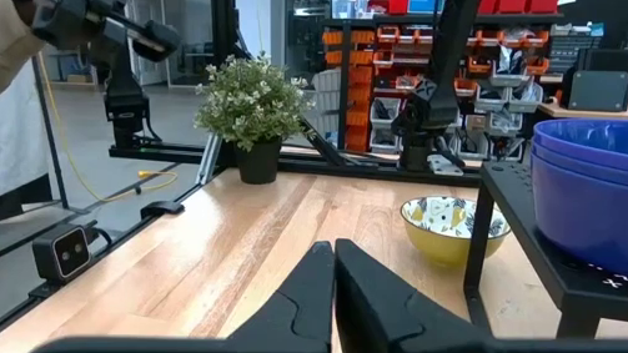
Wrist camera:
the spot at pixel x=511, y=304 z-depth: 41.0 cm
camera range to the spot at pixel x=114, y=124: 83.1 cm
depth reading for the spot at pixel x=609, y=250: 18.7 cm
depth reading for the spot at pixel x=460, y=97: 255.7 cm
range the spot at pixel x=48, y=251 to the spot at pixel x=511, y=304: 46.3 cm
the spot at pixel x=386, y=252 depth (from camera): 50.4 cm
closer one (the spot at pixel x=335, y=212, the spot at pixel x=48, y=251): The spot at pixel x=48, y=251
